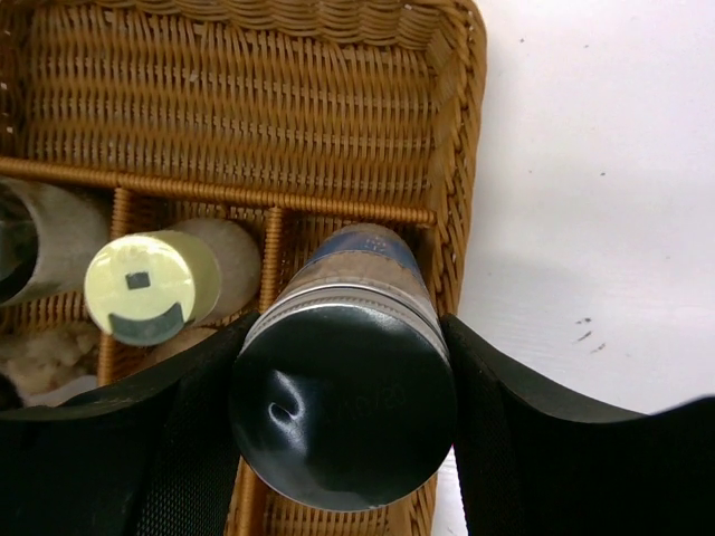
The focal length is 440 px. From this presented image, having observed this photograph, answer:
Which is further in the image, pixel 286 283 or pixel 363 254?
pixel 286 283

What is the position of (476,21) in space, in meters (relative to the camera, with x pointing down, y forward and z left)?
(-0.130, 0.232, -0.058)

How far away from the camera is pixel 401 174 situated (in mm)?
287

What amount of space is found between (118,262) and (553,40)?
0.972 feet

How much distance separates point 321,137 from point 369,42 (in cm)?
6.7

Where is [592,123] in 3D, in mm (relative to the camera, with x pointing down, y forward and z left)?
(-97, 298, -154)

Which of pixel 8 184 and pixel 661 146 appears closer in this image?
pixel 8 184

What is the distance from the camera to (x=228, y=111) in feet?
0.92

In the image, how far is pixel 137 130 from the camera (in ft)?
0.92

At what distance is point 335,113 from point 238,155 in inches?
2.71

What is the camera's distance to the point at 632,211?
303 millimetres

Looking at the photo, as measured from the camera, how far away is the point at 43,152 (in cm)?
27.6

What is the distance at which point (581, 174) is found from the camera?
300 mm

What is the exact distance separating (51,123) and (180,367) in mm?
268

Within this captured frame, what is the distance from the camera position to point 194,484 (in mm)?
92

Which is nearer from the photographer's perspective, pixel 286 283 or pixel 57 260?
pixel 57 260

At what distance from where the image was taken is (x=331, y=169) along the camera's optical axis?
0.29 metres
